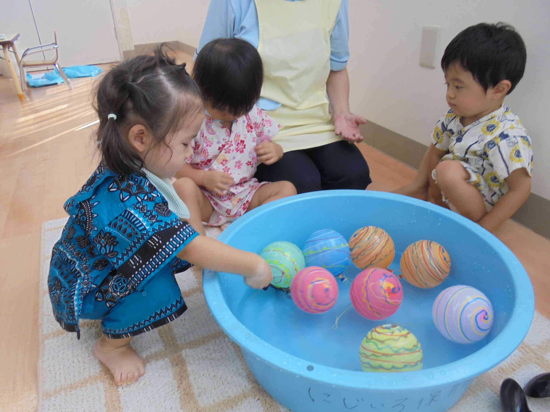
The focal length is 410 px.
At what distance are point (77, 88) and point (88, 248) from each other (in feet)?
9.51

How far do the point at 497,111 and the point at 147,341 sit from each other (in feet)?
3.39

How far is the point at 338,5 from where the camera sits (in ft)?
3.91

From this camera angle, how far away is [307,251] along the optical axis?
97cm

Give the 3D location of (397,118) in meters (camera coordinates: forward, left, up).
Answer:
(1.60, -0.48, 0.34)

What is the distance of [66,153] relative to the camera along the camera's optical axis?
6.40 ft

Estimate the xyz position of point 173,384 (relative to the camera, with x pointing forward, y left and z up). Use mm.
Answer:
(783, 194, -341)

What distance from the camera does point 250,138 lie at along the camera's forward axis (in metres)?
1.17

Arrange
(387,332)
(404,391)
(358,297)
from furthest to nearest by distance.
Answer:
(358,297) → (387,332) → (404,391)

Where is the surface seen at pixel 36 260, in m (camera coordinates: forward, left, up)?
(1.16, 0.67, -0.15)

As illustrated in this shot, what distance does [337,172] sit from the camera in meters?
1.23

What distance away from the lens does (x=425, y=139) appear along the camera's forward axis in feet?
4.83

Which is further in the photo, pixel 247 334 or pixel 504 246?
pixel 504 246

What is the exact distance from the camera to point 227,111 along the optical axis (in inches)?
40.1

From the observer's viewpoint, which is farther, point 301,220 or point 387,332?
point 301,220

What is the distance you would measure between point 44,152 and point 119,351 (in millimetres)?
1513

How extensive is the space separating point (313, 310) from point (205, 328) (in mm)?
250

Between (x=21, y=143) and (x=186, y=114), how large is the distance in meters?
1.82

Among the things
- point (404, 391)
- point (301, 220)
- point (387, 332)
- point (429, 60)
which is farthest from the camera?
point (429, 60)

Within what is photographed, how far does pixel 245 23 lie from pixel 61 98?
2345 mm

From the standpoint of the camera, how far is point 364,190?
40.5 inches

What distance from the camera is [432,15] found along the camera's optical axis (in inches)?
52.3

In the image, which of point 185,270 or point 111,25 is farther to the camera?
point 111,25
